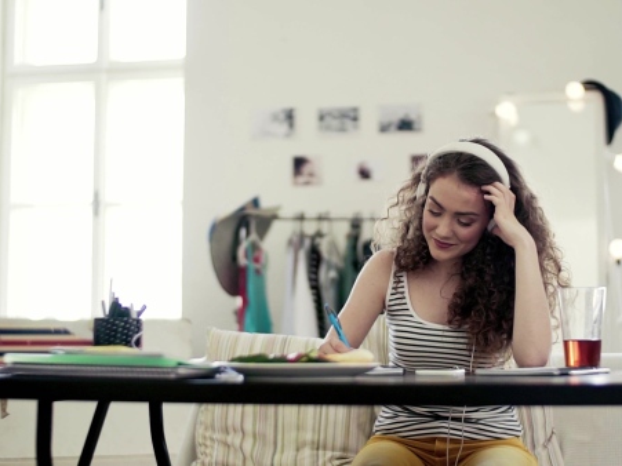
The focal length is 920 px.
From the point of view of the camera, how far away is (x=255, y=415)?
226cm

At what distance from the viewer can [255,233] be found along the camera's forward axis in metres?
4.41

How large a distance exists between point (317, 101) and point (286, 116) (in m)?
0.17

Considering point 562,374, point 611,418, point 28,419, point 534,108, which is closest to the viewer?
point 562,374

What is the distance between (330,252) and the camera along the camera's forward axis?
4359 millimetres

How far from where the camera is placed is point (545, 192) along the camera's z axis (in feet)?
13.6

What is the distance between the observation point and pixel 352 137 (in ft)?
14.6

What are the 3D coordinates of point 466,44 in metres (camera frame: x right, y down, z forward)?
(0.75, -0.91, 4.41)

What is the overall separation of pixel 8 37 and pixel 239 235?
6.19 ft

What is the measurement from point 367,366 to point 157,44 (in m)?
4.13

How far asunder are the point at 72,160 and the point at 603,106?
2839 millimetres

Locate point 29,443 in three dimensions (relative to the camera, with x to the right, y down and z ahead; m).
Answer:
(-1.03, 0.77, 3.38)

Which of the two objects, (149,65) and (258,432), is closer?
(258,432)

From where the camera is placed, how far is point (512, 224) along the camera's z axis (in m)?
1.74

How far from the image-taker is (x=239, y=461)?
7.27 feet

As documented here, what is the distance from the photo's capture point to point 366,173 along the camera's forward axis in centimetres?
443

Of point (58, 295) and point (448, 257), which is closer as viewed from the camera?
point (448, 257)

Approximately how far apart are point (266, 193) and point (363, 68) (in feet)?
2.55

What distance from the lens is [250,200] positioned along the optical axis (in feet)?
14.8

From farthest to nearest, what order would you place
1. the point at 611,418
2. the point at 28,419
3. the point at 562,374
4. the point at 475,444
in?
the point at 28,419
the point at 611,418
the point at 475,444
the point at 562,374

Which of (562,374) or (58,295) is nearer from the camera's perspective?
(562,374)

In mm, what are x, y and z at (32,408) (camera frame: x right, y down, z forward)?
(-1019, 644, 3387)

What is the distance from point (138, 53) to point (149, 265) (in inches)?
46.2
